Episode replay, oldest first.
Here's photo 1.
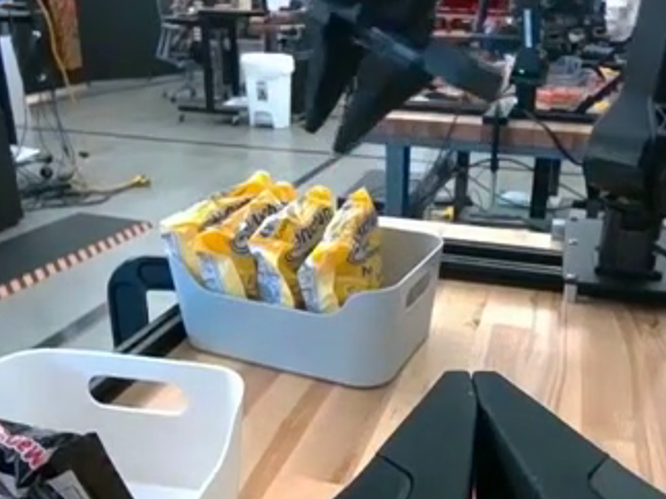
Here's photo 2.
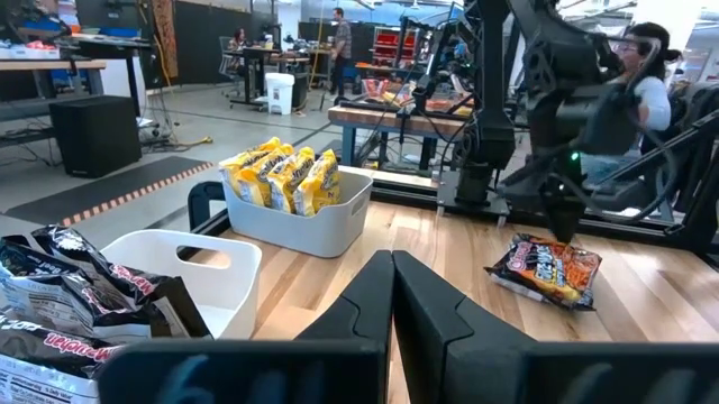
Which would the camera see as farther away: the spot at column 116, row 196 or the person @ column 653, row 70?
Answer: The spot at column 116, row 196
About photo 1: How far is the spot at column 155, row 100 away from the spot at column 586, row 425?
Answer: 6.42 m
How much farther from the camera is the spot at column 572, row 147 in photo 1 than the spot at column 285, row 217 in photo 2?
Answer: 1.10 m
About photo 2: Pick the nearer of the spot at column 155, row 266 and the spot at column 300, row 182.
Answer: The spot at column 155, row 266
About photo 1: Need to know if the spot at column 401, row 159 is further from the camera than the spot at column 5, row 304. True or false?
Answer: False
